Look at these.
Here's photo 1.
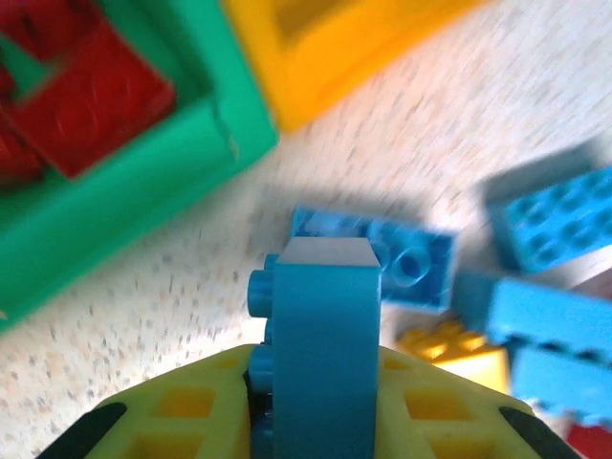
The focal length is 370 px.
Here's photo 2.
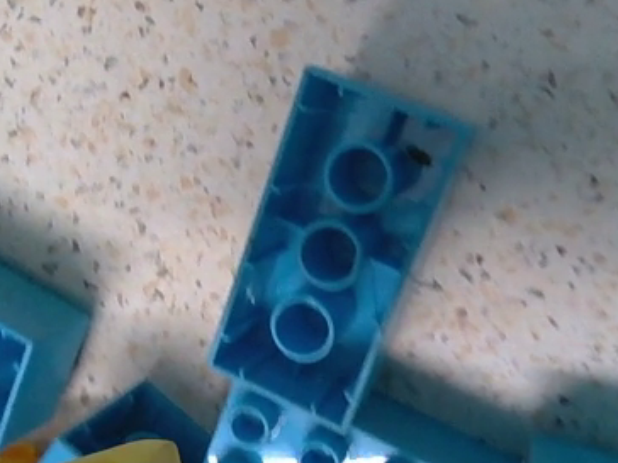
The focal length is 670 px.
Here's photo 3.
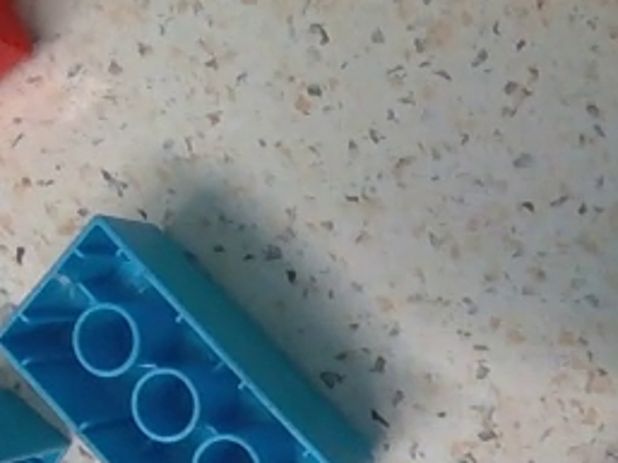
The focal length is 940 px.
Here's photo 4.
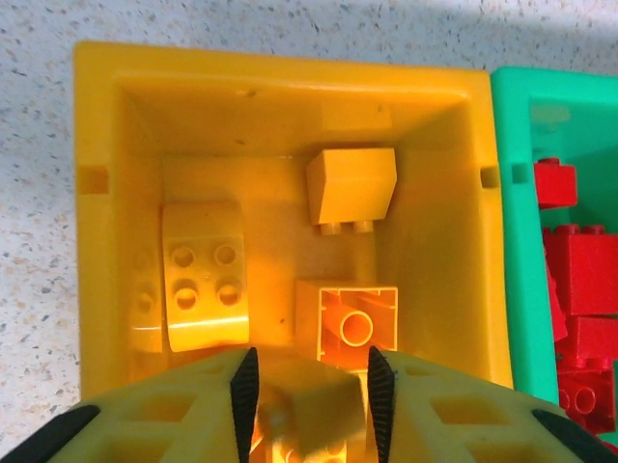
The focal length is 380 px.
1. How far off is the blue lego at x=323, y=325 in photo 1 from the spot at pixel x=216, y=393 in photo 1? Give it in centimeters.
2.3 centimetres.
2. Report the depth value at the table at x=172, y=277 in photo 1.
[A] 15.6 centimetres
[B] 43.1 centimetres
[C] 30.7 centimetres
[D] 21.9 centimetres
A
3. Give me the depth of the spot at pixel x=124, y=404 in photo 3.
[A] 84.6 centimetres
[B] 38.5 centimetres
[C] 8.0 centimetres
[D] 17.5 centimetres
D
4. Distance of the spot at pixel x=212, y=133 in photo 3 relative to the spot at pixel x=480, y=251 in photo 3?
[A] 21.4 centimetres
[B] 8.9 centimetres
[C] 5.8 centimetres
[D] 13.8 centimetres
C
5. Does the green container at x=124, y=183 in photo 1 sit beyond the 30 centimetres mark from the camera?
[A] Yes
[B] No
B
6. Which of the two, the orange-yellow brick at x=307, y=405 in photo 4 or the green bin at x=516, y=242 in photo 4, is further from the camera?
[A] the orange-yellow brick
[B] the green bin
B
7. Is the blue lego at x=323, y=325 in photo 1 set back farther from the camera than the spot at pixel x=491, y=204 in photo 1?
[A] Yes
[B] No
B
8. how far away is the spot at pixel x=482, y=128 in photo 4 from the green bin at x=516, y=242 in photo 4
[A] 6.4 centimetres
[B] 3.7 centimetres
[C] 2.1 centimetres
B
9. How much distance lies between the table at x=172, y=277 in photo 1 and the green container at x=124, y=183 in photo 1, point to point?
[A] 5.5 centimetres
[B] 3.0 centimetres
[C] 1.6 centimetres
A
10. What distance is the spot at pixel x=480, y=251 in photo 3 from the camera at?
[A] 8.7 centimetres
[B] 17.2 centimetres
B
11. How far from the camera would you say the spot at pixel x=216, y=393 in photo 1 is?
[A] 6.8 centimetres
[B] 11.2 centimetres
A
